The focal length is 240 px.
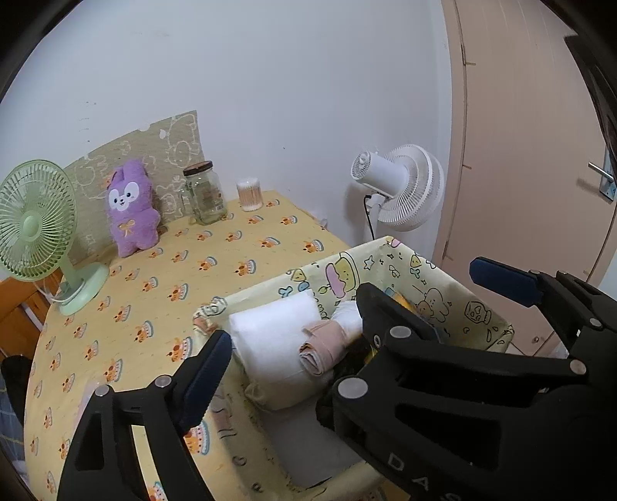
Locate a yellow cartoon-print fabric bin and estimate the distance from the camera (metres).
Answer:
[455,293], 0.163 metres

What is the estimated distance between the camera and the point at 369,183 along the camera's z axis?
62.0cm

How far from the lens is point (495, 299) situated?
907mm

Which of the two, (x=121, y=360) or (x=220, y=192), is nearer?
(x=121, y=360)

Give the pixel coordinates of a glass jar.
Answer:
(204,193)

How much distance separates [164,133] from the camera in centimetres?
43.2

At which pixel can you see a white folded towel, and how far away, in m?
(274, 339), 0.165 m

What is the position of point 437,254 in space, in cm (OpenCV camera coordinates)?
(71.5, -8.5, 121.7)

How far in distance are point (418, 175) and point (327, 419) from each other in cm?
64.9

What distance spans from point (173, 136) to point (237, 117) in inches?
6.80

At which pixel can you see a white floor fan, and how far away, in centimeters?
(401, 189), 63.5 centimeters

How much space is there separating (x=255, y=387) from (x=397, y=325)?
13.2cm

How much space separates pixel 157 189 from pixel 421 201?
27.67 inches

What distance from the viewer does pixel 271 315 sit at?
0.169m

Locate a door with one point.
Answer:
(540, 135)

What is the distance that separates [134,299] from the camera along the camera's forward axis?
0.322 metres

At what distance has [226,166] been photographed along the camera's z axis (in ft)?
1.851

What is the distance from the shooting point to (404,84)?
638 mm

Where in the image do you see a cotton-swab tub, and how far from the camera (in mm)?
(250, 195), 526 mm

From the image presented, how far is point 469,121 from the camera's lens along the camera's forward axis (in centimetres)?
70.3

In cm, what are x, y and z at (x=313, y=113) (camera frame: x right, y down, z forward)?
(0.6, -45.7, 58.8)

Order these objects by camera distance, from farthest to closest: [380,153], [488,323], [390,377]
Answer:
[380,153], [488,323], [390,377]

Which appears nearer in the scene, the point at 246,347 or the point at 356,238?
the point at 246,347
